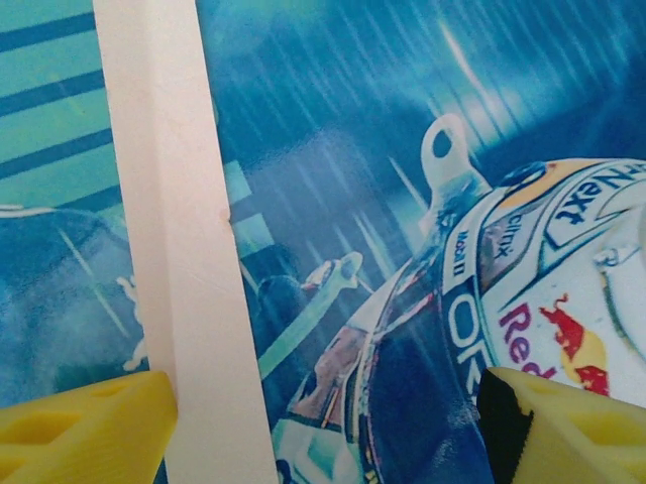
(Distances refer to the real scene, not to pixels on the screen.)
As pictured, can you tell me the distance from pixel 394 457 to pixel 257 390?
0.132 ft

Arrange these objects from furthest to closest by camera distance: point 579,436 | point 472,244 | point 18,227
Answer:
point 472,244 > point 18,227 > point 579,436

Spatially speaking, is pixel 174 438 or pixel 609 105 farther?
pixel 609 105

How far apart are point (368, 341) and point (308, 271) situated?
2.4 cm

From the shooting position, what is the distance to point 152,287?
0.310 feet

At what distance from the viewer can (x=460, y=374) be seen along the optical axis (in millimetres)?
109

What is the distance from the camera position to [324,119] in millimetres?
108

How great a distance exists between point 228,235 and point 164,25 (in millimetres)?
57

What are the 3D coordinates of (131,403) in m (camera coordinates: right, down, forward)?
(-0.037, 0.032, 0.078)

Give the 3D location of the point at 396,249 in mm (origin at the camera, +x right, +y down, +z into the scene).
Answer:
(21, 2, 109)

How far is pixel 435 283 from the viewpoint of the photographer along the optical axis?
0.11m

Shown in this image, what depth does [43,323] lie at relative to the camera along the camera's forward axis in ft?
0.29

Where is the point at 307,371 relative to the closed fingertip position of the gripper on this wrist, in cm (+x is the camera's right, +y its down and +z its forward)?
(-0.4, -0.2, 0.7)

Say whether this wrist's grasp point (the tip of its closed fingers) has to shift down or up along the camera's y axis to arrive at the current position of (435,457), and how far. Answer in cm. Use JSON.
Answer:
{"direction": "down", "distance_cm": 2.3}

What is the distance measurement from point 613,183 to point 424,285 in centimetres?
7.5

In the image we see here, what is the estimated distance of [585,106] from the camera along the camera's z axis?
5.04 inches

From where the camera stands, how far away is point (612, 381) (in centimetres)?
11.9

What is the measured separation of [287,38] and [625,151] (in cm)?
11.5

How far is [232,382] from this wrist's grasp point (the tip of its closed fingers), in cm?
2.2

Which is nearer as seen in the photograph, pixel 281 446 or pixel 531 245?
pixel 281 446

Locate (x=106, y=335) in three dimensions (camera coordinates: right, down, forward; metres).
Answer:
(-0.049, 0.021, 0.092)

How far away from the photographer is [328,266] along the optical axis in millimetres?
104

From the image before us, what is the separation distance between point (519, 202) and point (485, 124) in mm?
26

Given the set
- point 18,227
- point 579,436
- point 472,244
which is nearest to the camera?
point 579,436

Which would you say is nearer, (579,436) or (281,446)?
(579,436)

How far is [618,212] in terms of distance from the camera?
126 mm

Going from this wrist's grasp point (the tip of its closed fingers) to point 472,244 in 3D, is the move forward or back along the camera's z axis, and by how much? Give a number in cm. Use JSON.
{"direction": "forward", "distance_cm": 2.0}
